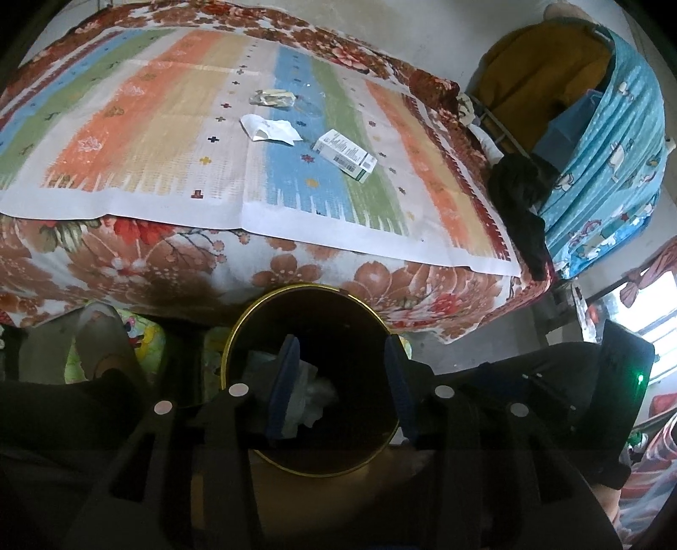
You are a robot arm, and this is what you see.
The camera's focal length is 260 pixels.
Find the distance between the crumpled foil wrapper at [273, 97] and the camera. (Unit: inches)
14.7 inches.

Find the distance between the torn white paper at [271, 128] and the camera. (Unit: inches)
13.2 inches.

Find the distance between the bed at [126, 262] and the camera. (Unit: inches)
8.4 inches.

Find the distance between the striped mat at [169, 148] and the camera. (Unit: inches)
9.6 inches.

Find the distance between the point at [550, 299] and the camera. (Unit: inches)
104.2 inches.

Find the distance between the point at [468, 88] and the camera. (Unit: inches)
43.3 inches.

